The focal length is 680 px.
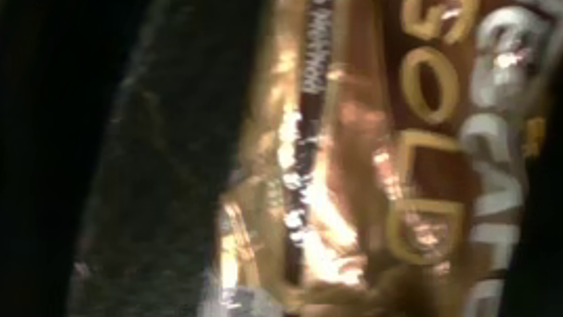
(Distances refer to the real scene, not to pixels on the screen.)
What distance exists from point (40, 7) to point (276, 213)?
0.05m

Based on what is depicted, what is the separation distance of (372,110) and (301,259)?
1.9cm

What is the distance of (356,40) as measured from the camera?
0.256 feet

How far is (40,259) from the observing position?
117 mm

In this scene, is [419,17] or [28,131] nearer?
[419,17]

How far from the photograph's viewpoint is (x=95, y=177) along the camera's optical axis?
118mm

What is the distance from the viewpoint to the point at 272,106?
0.09 m

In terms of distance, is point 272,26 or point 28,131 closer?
point 272,26

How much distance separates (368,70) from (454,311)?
0.03m

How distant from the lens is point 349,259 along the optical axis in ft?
0.26

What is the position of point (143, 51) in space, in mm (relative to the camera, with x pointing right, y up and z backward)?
(-21, 17, -113)

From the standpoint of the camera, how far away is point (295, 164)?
81mm

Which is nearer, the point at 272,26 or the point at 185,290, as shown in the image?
the point at 272,26

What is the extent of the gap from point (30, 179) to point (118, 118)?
0.02 meters

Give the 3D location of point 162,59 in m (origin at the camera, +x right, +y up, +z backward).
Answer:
(-0.018, 0.015, -0.113)

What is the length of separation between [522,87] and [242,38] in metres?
0.05

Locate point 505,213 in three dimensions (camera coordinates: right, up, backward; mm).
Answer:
(26, -6, -78)

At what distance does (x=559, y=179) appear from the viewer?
90mm

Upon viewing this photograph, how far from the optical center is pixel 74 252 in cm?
12.1

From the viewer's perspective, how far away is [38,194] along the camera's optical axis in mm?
113
